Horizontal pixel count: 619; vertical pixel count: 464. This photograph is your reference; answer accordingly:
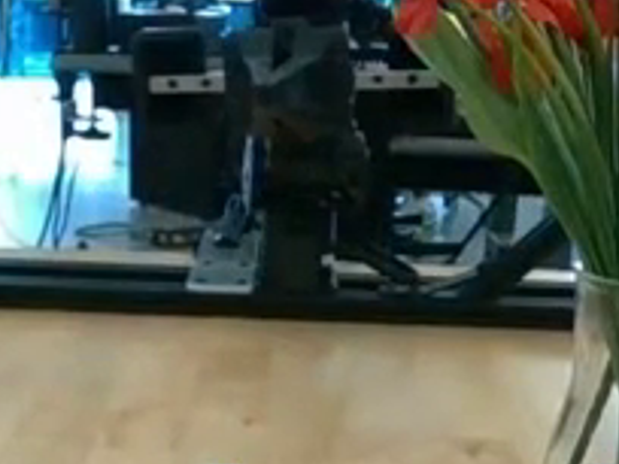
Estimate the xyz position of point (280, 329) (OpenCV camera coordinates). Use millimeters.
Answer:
(-22, 75, 748)

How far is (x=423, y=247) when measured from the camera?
84.7 cm

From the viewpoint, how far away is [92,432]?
56.2 cm

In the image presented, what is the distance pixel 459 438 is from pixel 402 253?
27.8 centimetres

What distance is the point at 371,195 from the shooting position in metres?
0.77

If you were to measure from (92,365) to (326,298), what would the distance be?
19.9 cm

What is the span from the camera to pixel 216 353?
2.293 ft

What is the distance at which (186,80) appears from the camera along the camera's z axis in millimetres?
618

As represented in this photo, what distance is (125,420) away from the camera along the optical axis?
58.2cm

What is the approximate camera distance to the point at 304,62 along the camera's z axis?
21.98 inches

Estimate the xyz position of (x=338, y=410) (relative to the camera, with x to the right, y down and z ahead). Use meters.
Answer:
(0.018, 0.112, 0.603)

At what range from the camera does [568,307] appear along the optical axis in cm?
77.6

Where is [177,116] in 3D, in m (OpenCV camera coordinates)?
(-0.082, -0.070, 0.627)

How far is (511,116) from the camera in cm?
36.3

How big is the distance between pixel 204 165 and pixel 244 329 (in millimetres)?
151
